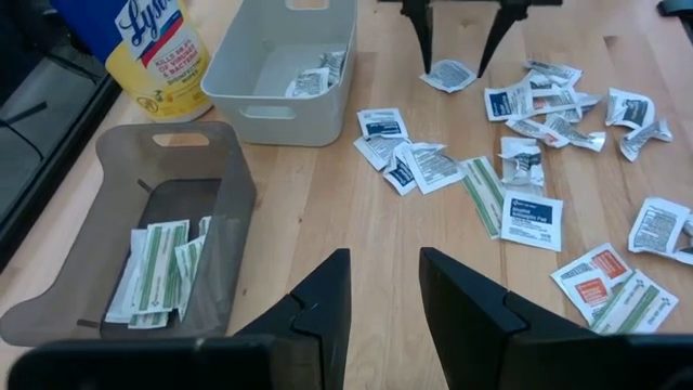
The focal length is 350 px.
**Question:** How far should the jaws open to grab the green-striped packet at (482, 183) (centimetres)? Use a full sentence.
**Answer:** A gripper closing on the green-striped packet at (482, 183) needs an opening of about 3.4 cm.

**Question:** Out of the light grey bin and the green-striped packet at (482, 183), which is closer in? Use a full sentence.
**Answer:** Of the light grey bin and the green-striped packet at (482, 183), nearest the camera position is the green-striped packet.

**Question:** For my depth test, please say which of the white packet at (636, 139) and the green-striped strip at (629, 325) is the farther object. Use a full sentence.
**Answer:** Of the white packet at (636, 139) and the green-striped strip at (629, 325), the one farther from the camera is the white packet.

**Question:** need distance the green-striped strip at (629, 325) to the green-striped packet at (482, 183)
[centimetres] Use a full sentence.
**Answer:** The vector from the green-striped strip at (629, 325) to the green-striped packet at (482, 183) has a length of 16.1 cm.

